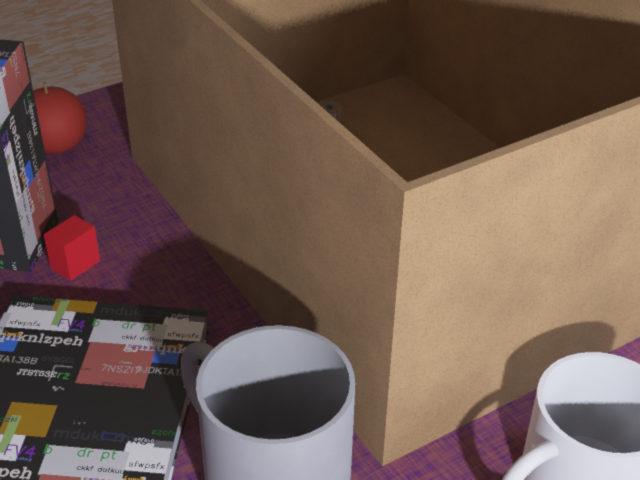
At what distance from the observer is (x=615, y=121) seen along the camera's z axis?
1.895ft

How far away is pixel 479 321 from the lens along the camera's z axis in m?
0.62

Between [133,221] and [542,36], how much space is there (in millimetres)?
369

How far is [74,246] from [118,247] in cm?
5.1

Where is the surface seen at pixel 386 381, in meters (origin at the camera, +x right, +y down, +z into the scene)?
(0.040, 0.084, 0.606)

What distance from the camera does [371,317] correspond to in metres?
0.59

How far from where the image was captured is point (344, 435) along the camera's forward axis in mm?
570

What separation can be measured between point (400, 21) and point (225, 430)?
55.7 centimetres

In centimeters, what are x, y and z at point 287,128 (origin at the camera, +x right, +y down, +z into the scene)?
(-1.9, -6.7, 60.9)

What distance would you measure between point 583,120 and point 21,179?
0.42m

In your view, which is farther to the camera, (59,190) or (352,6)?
(352,6)

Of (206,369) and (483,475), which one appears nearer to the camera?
(206,369)

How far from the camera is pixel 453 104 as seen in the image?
971 millimetres

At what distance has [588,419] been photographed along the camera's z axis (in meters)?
0.66

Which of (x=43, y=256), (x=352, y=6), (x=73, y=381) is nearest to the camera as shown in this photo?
(x=73, y=381)

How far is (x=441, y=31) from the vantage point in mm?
949

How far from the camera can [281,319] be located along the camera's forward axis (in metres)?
0.72
